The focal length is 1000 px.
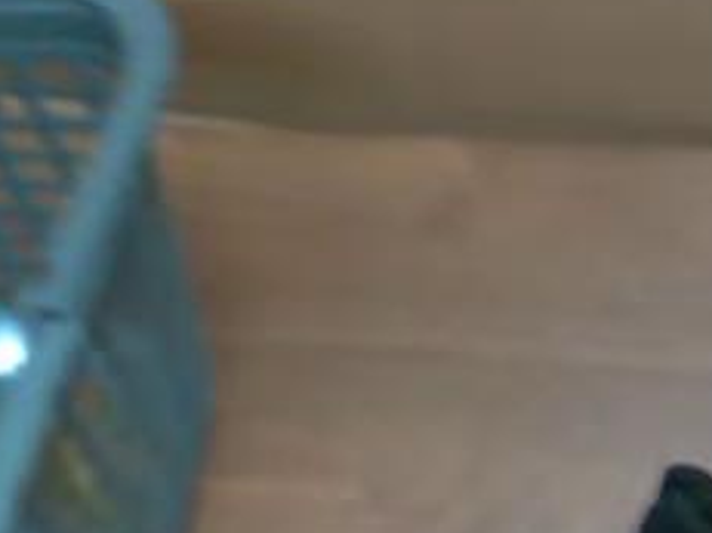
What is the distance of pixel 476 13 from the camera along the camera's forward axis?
0.632m

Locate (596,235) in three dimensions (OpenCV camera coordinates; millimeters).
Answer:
(144, -21, 637)

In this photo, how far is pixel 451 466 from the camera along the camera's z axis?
0.566m

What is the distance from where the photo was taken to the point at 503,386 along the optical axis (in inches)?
23.20

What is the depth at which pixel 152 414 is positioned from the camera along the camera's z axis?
45.8 cm

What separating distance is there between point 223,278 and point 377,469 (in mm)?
166

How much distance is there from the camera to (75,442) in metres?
0.368

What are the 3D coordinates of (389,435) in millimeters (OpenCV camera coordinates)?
(17, 94, 581)

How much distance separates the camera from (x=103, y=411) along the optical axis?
390 millimetres

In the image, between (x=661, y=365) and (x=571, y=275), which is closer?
(x=661, y=365)

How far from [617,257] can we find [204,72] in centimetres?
32.1

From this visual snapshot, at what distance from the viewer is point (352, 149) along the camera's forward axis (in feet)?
2.310

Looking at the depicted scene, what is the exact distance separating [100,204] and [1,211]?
0.231 meters

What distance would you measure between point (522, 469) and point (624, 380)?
77 millimetres

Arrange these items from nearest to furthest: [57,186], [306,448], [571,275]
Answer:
[57,186]
[306,448]
[571,275]

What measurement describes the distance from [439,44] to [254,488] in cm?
30.6

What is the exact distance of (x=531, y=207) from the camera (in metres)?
0.656

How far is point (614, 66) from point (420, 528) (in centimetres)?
30.7

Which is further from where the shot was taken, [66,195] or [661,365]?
[661,365]

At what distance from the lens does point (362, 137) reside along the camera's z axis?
0.708 metres

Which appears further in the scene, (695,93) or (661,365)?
(695,93)

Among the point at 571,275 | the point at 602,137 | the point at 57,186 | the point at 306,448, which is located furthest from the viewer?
the point at 602,137

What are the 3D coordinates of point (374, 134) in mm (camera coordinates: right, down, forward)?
(11, -94, 709)
